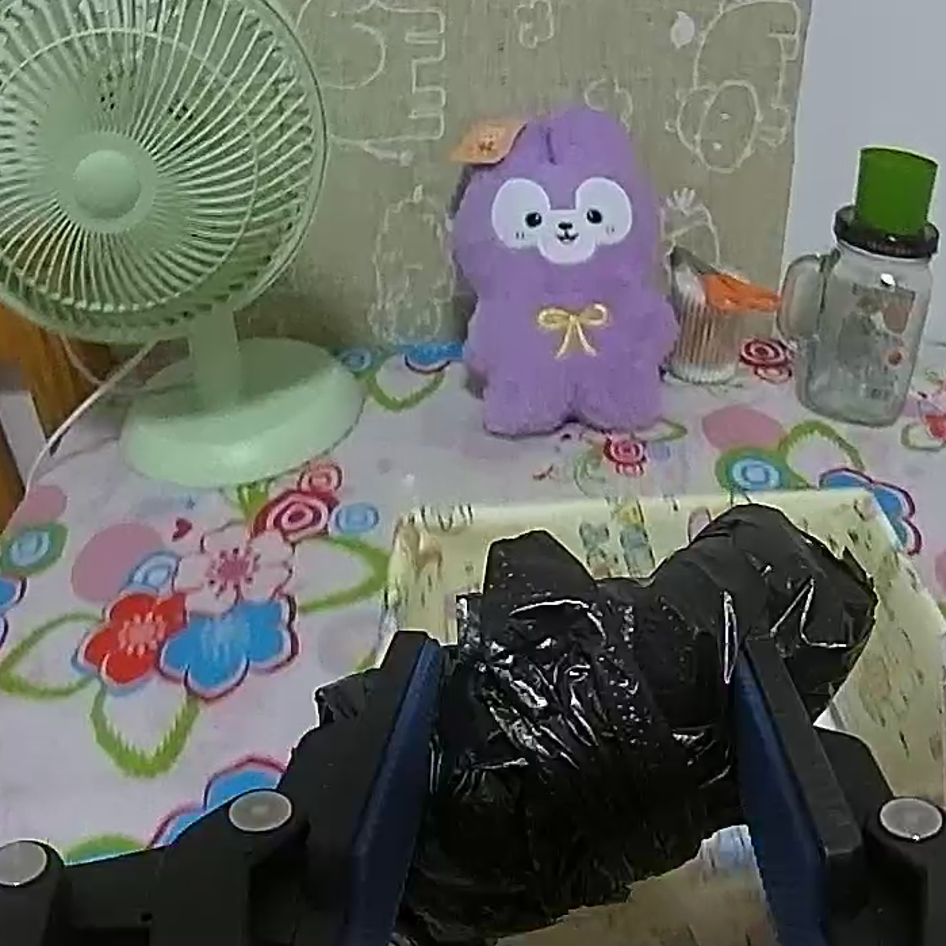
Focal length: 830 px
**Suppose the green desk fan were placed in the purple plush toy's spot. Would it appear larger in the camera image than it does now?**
no

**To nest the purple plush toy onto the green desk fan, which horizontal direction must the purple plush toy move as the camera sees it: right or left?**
left

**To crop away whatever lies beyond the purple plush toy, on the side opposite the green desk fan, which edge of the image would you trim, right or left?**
right

